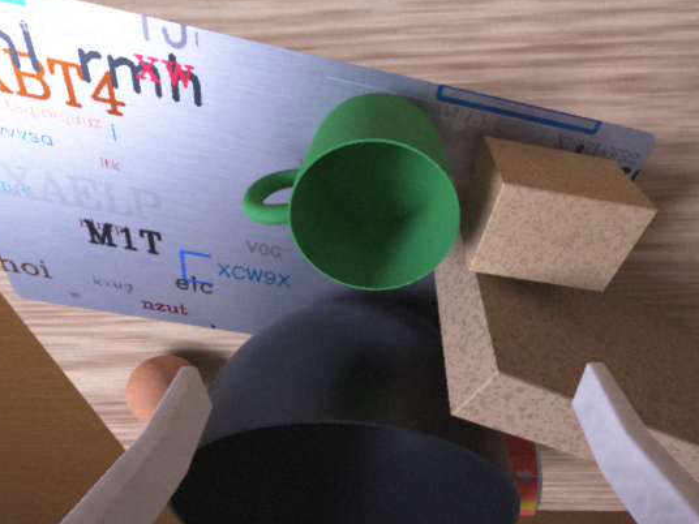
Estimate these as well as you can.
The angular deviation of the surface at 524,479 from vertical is 45°.
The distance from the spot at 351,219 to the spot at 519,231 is 10.3 cm.
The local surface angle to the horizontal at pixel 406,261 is 89°.
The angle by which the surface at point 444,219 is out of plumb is 1°.
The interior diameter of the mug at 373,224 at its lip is 7.7 cm.
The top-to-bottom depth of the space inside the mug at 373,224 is 6.5 cm.
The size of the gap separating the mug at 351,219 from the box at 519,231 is 1.6 cm.
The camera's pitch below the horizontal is 54°.
